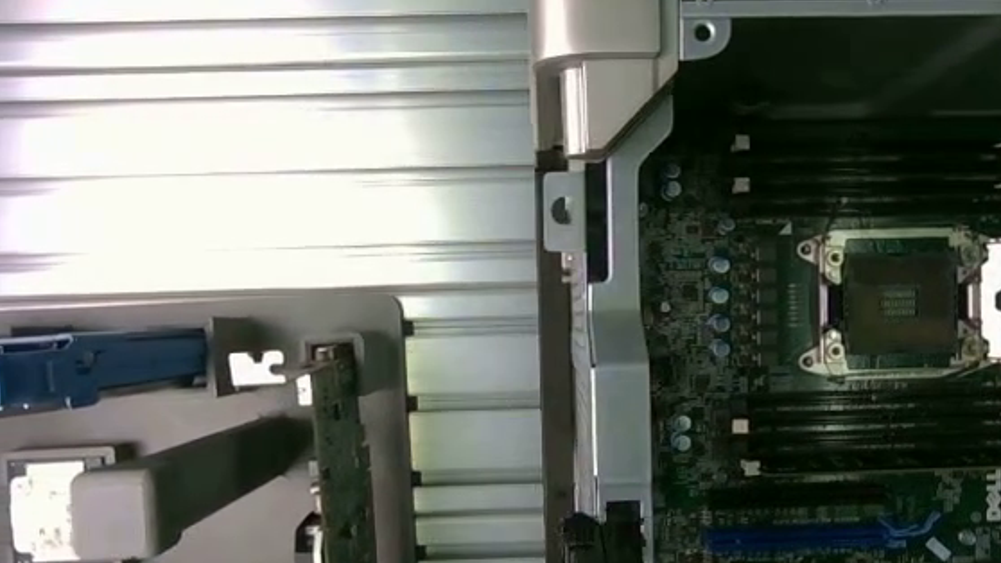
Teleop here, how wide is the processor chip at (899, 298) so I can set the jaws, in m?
0.058 meters
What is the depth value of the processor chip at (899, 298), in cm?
35.4 centimeters
